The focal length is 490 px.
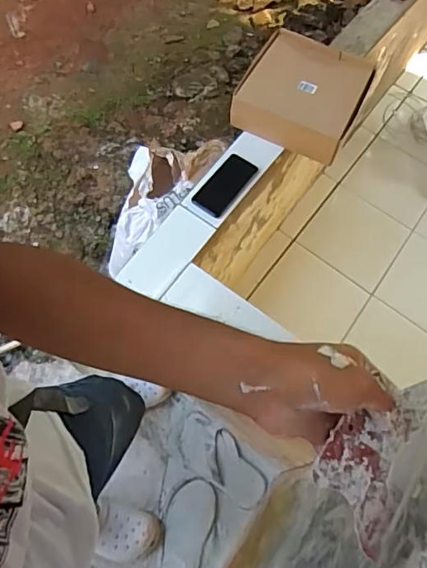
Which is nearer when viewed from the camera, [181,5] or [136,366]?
[136,366]

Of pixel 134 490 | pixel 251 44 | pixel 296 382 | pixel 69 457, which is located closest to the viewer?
pixel 296 382

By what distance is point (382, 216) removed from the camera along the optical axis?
5.703 ft

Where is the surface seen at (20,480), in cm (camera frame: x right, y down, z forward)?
(-15.4, 15.1, 43.7)

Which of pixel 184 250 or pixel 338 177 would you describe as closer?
pixel 184 250

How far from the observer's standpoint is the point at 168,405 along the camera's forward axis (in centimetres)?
148.4

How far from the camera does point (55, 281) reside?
15.43 inches

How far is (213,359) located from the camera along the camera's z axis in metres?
0.368

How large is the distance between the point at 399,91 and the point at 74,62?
4.873 ft

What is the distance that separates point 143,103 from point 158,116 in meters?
0.142

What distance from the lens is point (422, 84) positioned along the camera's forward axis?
1.930 m

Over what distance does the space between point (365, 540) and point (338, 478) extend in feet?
0.193

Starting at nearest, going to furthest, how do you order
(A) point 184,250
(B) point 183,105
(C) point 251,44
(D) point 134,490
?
(A) point 184,250 < (D) point 134,490 < (B) point 183,105 < (C) point 251,44

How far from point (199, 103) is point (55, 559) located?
174.3cm

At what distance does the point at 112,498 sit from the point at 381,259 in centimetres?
106.0

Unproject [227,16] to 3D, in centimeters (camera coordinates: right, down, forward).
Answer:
(7.0, -139.9, 235.8)

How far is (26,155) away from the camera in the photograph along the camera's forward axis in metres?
1.951

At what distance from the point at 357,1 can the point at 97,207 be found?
5.765 ft

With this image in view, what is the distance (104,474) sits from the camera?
0.740m

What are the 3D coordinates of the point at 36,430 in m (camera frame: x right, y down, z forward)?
(-0.184, 0.146, 0.562)

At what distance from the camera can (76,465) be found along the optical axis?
57.5 cm

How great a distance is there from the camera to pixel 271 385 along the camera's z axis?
0.360 meters

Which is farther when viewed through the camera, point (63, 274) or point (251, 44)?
point (251, 44)
